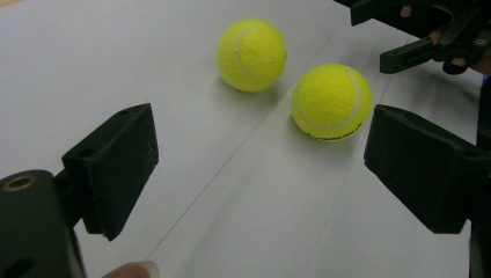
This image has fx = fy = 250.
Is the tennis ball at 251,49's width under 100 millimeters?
Yes
